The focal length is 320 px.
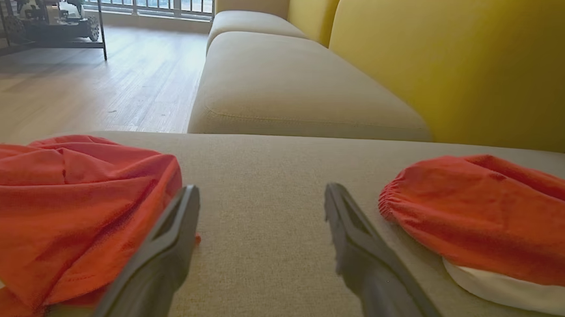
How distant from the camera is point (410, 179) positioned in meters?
0.314

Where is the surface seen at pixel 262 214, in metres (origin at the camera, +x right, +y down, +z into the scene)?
(-0.020, 0.055, 0.312)

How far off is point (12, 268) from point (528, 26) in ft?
2.896

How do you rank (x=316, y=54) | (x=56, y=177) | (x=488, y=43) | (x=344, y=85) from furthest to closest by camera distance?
(x=316, y=54) → (x=344, y=85) → (x=488, y=43) → (x=56, y=177)

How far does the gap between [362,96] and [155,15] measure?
358.4cm

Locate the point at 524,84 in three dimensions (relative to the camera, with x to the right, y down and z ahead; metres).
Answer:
(0.517, -0.159, 0.703)

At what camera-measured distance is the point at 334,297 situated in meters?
0.243

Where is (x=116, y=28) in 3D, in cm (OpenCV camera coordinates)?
(-173.9, -136.6, 321.9)

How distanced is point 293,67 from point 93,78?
141.1 cm

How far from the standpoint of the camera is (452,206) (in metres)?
0.289

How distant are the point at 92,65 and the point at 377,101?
6.465 feet

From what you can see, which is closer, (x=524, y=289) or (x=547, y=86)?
(x=524, y=289)

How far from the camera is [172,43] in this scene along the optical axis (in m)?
2.946

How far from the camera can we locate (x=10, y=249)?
0.183m

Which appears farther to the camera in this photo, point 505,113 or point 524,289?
point 505,113

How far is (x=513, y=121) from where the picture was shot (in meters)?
0.740

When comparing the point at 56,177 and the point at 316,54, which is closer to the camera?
the point at 56,177

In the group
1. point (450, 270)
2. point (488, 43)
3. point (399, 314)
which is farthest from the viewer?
point (488, 43)

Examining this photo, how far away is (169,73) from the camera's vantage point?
205.8 cm

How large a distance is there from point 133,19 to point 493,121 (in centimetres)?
384.2

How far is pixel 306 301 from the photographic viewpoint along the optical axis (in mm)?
236

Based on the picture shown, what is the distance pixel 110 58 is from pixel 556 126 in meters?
2.453

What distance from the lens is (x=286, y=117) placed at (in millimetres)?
695
